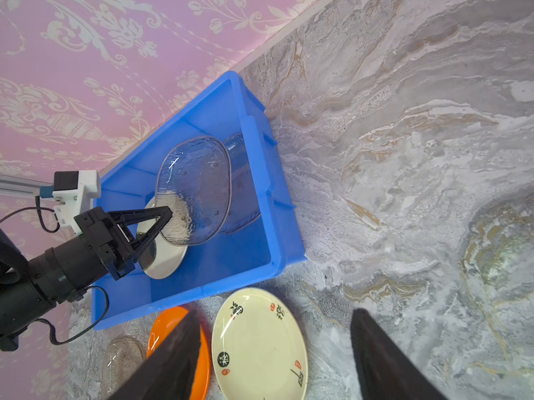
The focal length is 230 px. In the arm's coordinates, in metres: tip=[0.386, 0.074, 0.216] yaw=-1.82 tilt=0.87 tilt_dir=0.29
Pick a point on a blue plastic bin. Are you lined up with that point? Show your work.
Blue plastic bin: at (249, 256)
Where the gripper would land if lowered vertically: (362, 279)
Offset right in the picture ≈ -0.158 m
Offset up in the picture ≈ 0.024 m
Picture right, in the arm's axes = (cos(yaw), sin(yaw)) = (cos(-1.82), sin(-1.82)) = (-0.247, -0.969)
Picture up, in the arm's axes = (-sin(yaw), cos(yaw)) = (0.969, -0.247)
Move = offset right · picture right + offset up · picture up = -0.158 · (-0.247, -0.969) + 0.024 · (0.969, -0.247) = (0.062, 0.147) m
New position = tip + move = (0.386, 0.074) + (0.062, 0.147) = (0.448, 0.221) m
Distance to move = √(0.062² + 0.147²) = 0.160 m
Lined up (within 0.02 m)? 0.160 ≥ 0.02, so no
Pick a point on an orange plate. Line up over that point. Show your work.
Orange plate: at (168, 319)
Where the gripper would land if lowered vertically: (362, 279)
Offset right in the picture ≈ -0.323 m
Offset up in the picture ≈ -0.075 m
Picture right, in the arm's axes = (cos(yaw), sin(yaw)) = (cos(-1.82), sin(-1.82)) = (-0.247, -0.969)
Picture up, in the arm's axes = (-sin(yaw), cos(yaw)) = (0.969, -0.247)
Move = offset right · picture right + offset up · picture up = -0.323 · (-0.247, -0.969) + (-0.075) · (0.969, -0.247) = (0.007, 0.332) m
New position = tip + move = (0.386, 0.074) + (0.007, 0.332) = (0.393, 0.406) m
Distance to move = √(0.007² + 0.332²) = 0.332 m
Lined up already (within 0.02 m)? 0.332 ≥ 0.02, so no
